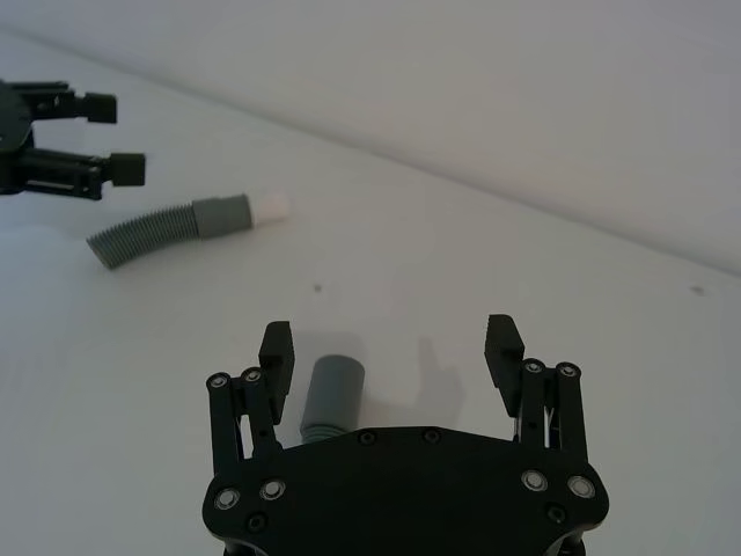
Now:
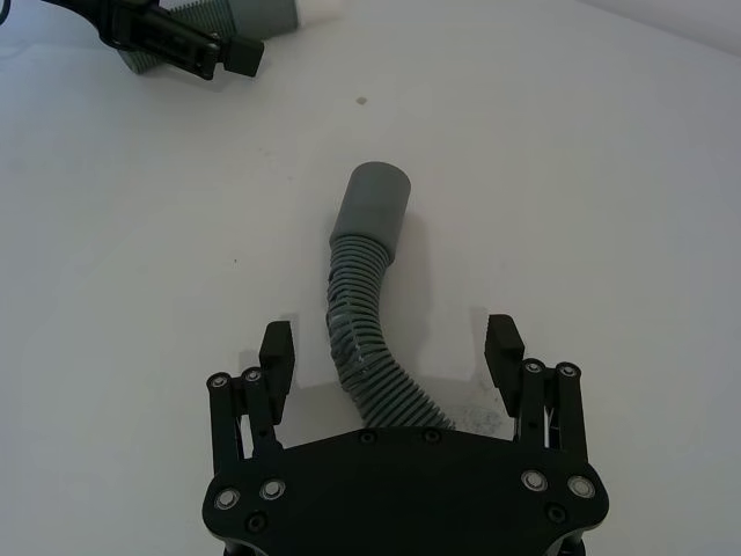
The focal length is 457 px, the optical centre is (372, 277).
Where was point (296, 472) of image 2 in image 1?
on the gripper
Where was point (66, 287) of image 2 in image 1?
[32, 493]
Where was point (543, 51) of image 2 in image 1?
[458, 241]
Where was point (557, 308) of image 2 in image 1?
hidden
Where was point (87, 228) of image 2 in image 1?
[58, 427]
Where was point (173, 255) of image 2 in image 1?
[143, 449]
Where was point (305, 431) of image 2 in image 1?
out of view
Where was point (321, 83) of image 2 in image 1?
[277, 276]
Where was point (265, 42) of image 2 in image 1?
[228, 240]
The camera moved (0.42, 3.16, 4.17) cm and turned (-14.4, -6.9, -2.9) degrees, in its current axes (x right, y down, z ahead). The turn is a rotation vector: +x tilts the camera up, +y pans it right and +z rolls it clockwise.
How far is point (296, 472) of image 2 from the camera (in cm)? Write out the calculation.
Match in image 1: it moves with the camera, so can't triangulate
Estimated depth ≈ 10.8 cm
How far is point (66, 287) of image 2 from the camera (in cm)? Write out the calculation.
Match in image 1: (32, 493)
Lens distortion: small
Corrected for the turn = (32, 493) rotated by (14.4, 6.9, 2.9) degrees = (125, 341)
Shift in x = 125 - 66 = 59 px
Pixels from centre = 125 - 372 = -247 px
Depth = (focal length * move right - pixels from centre * move ahead) / shift = (457 * 0.42 - (-247) * 4.17) / 59 = (191.94 - (-1029.99)) / 59 = 1221.93 / 59 = 20.7 cm
